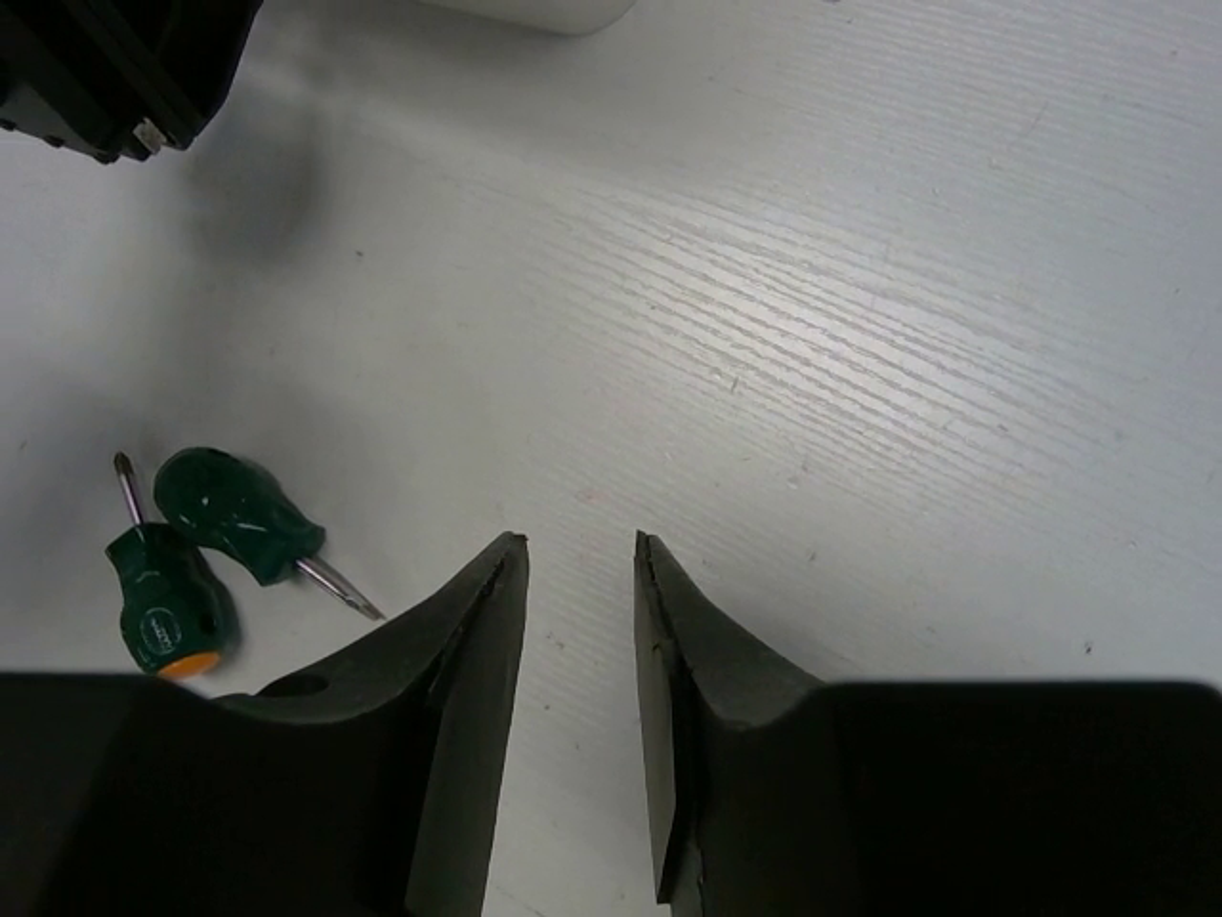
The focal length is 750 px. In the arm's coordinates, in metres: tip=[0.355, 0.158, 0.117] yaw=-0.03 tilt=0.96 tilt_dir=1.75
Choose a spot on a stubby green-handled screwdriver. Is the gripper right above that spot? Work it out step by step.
Stubby green-handled screwdriver: pixel (218, 497)
Spot straight below the gripper: (680, 533)
Offset right in the image ≈ -0.164 m
Offset up in the image ≈ 0.010 m
Image right, in the arm's axes = (cos(yaw), sin(yaw)) = (cos(-0.03), sin(-0.03)) = (1.000, -0.030)
Image up, in the arm's axes = (-sin(yaw), cos(yaw)) = (0.030, 1.000)
Move = offset right × image right + offset up × image up = -0.164 × (1.000, -0.030) + 0.010 × (0.030, 1.000) = (-0.164, 0.015) m
Goal = tip + move = (0.355, 0.158) + (-0.164, 0.015) = (0.191, 0.173) m
Distance to move = √((-0.164)² + 0.015²) = 0.165 m
Lined up (within 0.02 m)? 0.165 ≥ 0.02, so no
